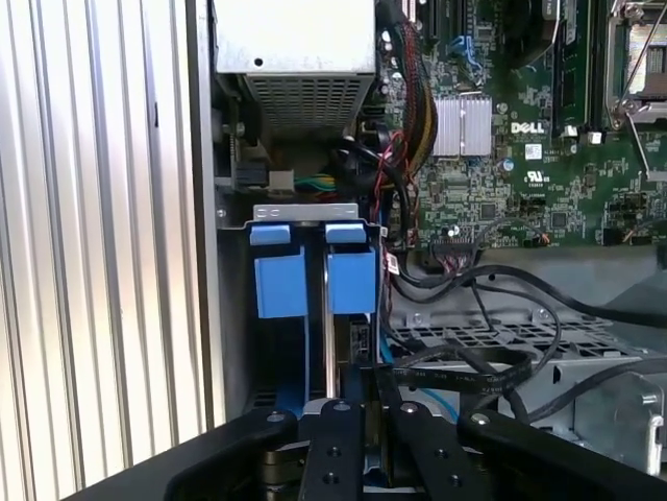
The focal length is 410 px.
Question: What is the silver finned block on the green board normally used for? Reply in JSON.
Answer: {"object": "heatsink", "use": "drawing heat away from a chip"}

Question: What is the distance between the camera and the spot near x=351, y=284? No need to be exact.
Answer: About 17 cm

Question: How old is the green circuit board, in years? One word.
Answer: Unknown

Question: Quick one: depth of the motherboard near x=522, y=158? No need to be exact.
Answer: About 32 cm

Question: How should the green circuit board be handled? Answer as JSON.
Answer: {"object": "green circuit board", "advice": ["disconnect the power first", "ground yourself against static", "hold it by the edges", "avoid touching the components"]}

